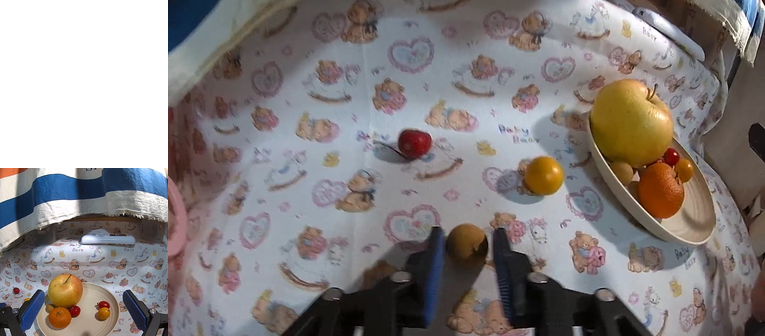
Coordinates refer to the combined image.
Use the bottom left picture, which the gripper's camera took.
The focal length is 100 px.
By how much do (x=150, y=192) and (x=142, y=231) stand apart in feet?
0.553

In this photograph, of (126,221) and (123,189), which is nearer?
(123,189)

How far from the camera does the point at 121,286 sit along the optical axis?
0.280 m

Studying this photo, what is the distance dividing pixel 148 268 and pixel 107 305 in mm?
167

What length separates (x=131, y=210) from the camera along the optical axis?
0.157 metres

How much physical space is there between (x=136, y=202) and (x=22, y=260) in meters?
0.341

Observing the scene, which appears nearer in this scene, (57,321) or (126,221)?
(57,321)

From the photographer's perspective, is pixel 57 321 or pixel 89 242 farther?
pixel 89 242

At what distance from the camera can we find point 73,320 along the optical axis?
177 mm

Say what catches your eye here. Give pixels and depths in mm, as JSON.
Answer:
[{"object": "plate", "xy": [106, 329], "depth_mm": 144}]

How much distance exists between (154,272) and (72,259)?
0.826 ft

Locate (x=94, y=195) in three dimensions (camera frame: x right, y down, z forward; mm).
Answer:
(30, -164, 242)

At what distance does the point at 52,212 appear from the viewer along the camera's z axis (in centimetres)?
17.0

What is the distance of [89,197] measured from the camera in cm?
24.6

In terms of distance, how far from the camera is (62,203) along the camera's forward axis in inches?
7.03

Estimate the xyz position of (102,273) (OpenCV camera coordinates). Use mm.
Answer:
(54, 60, 267)

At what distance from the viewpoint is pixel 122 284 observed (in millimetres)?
278

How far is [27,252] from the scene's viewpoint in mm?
263
